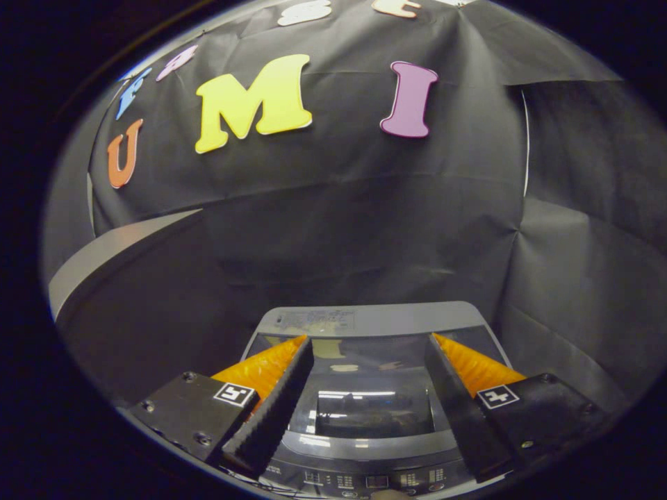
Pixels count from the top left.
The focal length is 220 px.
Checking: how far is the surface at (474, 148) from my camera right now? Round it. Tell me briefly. Looks like 43 cm.
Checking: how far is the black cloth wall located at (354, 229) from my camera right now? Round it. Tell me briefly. The camera is 60 cm from the black cloth wall located at (354, 229).
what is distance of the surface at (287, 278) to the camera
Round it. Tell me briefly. 68 cm, roughly.
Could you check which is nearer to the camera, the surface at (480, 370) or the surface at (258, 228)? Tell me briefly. I'd say the surface at (480, 370).
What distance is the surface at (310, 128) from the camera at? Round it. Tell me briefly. Its depth is about 47 cm.
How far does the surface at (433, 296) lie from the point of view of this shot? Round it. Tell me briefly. Depth: 61 cm.
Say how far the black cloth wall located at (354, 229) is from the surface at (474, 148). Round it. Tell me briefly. roughly 41 cm
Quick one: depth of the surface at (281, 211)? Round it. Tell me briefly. Roughly 59 cm.
